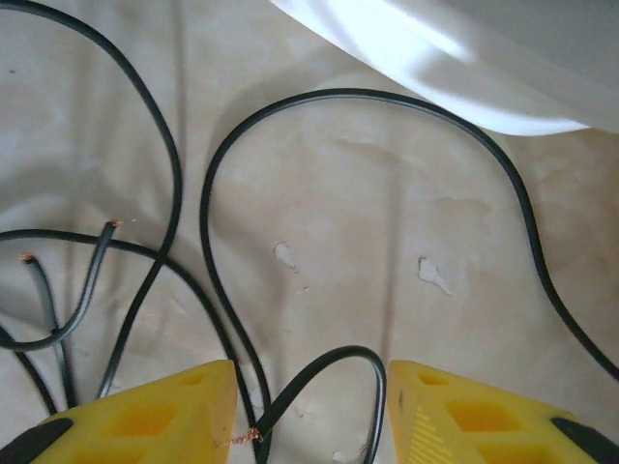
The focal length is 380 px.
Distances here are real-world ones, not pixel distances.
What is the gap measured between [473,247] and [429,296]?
0.075 feet

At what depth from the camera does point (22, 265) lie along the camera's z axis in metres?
0.140

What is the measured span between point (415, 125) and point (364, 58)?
0.030m

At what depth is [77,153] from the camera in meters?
0.136

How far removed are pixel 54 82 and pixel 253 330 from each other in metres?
0.114

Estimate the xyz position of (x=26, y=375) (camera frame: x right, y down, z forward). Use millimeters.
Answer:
(-108, 53, 143)

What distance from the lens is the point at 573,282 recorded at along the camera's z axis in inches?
5.22

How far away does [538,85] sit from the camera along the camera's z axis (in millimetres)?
66

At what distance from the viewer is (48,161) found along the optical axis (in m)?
0.137

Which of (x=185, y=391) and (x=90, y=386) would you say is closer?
(x=185, y=391)

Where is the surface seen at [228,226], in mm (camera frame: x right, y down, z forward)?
(-29, -3, 136)

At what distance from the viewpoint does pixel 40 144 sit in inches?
5.38

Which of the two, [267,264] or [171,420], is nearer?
[171,420]

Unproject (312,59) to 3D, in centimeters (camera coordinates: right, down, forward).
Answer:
(0.1, -6.1, 13.0)

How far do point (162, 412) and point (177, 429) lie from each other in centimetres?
1.1

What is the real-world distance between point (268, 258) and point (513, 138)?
9.4 centimetres

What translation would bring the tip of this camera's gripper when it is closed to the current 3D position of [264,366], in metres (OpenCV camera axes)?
(-0.017, 0.013, 0.046)

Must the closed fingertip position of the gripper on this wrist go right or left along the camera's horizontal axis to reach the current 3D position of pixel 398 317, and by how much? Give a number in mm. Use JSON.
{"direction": "right", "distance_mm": 31}

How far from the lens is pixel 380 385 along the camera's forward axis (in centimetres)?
13.8

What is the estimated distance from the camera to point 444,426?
0.061 meters

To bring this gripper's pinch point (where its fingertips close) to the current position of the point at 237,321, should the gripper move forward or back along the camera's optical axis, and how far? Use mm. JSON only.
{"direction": "forward", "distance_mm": 42}

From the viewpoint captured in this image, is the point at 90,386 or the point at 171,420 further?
the point at 90,386

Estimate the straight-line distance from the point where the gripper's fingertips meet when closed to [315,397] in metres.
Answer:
0.052

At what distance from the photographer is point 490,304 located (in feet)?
0.441

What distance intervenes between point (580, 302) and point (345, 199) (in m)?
0.091
